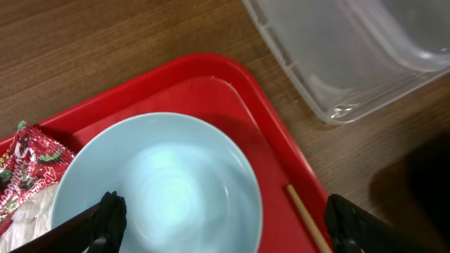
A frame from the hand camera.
1. Would a gripper starting at the right edge of the image have more or less risk of hitting the crinkled red wrapper at pixel [36, 159] than one at the left edge?
1) less
2) more
1
2. Would the crinkled red wrapper at pixel [36, 159] survive a crop that discards the left half of the image?
1) yes
2) no
2
